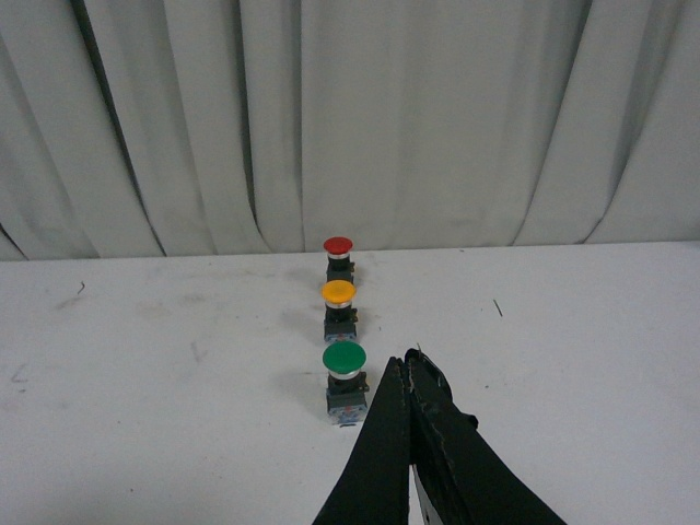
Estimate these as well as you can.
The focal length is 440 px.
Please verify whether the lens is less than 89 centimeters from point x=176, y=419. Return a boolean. True
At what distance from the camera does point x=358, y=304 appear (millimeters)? Approximately 580 millimeters
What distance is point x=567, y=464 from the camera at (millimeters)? Approximately 373 millimeters
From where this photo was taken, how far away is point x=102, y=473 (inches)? Approximately 14.9 inches
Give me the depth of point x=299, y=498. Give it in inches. Approximately 13.9 inches
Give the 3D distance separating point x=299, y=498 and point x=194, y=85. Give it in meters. Approximately 0.481 meters
